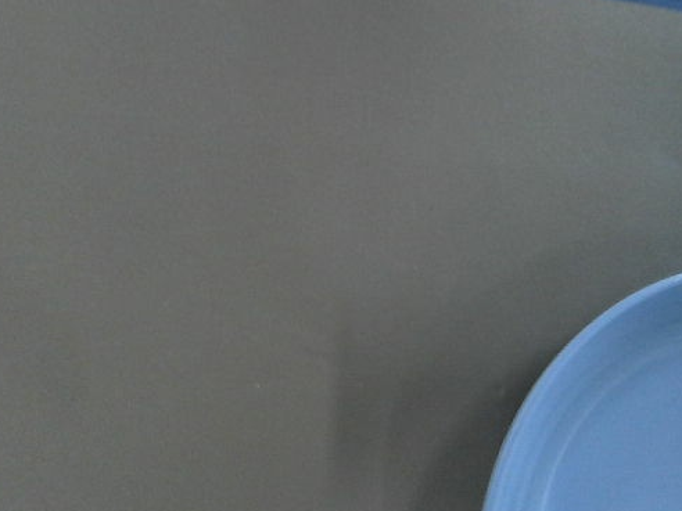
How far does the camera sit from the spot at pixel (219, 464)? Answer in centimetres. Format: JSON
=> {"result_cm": 20}
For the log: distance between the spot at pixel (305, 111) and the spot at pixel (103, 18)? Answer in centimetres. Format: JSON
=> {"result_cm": 7}
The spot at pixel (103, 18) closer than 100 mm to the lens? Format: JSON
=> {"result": false}
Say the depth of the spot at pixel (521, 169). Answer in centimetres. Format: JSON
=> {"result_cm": 23}
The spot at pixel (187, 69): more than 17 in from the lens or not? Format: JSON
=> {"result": false}
